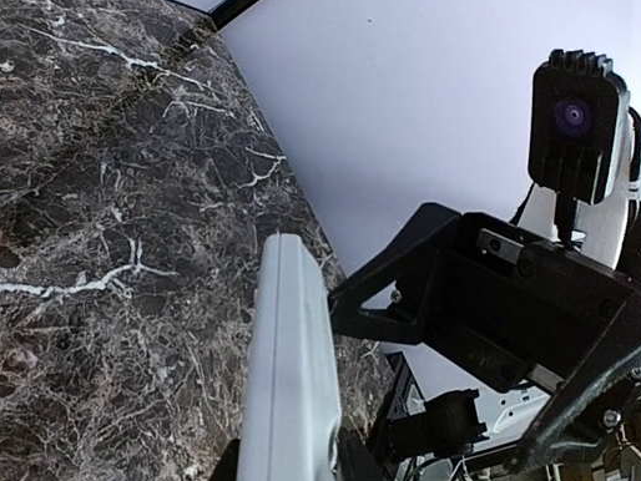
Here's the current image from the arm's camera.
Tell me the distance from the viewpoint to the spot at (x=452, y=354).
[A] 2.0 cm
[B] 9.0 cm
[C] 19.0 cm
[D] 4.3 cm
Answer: [C] 19.0 cm
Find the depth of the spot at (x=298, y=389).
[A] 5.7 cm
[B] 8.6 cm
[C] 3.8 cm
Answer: [B] 8.6 cm
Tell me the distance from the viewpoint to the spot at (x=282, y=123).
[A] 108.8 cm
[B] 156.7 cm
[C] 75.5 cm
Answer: [C] 75.5 cm
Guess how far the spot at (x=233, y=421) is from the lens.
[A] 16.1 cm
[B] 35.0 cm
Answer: [B] 35.0 cm
